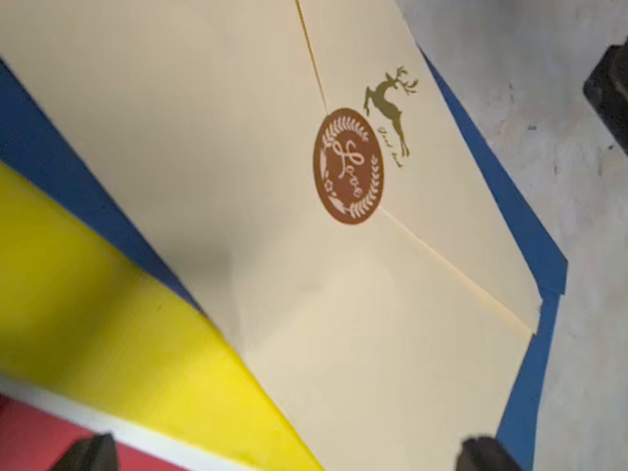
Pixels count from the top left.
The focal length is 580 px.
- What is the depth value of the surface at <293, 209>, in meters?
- 0.162 m
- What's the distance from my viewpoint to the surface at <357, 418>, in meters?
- 0.181 m
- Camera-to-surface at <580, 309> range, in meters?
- 0.290 m
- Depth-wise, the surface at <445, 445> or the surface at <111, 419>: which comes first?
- the surface at <111, 419>
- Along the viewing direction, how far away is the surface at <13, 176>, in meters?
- 0.114 m
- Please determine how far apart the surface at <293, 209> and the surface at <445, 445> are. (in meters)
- 0.102 m
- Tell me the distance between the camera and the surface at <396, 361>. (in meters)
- 0.192 m
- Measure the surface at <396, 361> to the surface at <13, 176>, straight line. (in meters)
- 0.126 m
